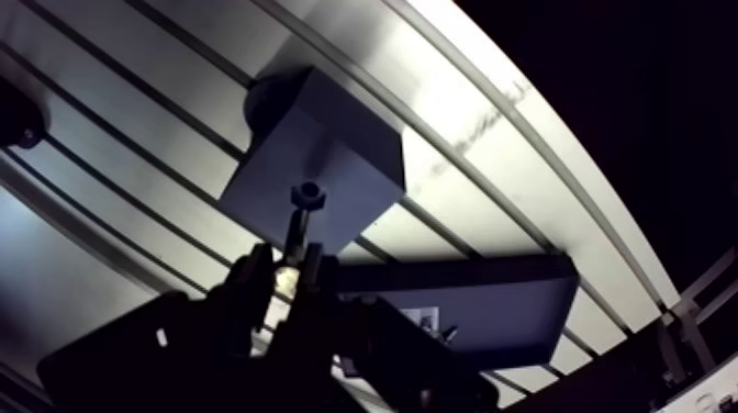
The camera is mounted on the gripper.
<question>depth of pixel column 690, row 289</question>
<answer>Approx. 167.5 centimetres</answer>
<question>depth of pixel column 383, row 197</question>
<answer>Approx. 22.2 centimetres</answer>
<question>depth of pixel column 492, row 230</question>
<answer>Approx. 32.0 centimetres</answer>
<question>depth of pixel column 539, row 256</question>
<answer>Approx. 33.2 centimetres</answer>
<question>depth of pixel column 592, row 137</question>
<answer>Approx. 116.2 centimetres</answer>
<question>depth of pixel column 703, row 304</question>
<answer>Approx. 178.5 centimetres</answer>
